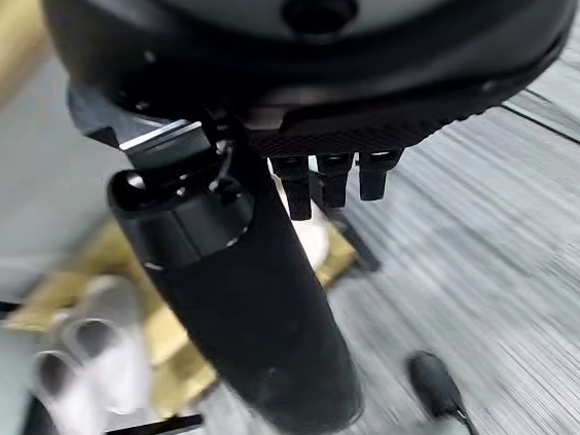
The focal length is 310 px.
Is the camera more than 10 centimetres away from the spot at pixel <278, 248>? (yes/no)
=> no
Let me know the depth of the spot at pixel <156, 264>. (in centimetres) Use a full sentence.
=> The image puts the spot at pixel <156, 264> at a depth of 7.6 centimetres.
I want to know how far the spot at pixel <418, 194> is from the camera. (in centimetres) Use a full sentence.
=> The estimated depth of the spot at pixel <418, 194> from the camera is 69.4 centimetres.
depth of the spot at pixel <574, 405>
(in centimetres) Use a full sentence.
=> The spot at pixel <574, 405> appears at a camera distance of 46.8 centimetres.
Give an estimate of the distance between the spot at pixel <418, 194> and the spot at pixel <379, 174>. (in centimetres) Use a full sentence.
=> The spot at pixel <379, 174> lies at a distance from the spot at pixel <418, 194> of about 62.6 centimetres.
Does the gap between the lens and the spot at pixel <275, 147> exceed 10 centimetres? (yes/no)
=> no
I want to know how far the spot at pixel <379, 174> is from the camera. (in centimetres) Use a full sentence.
=> From the viewpoint of this photo, the spot at pixel <379, 174> is 12.2 centimetres away.
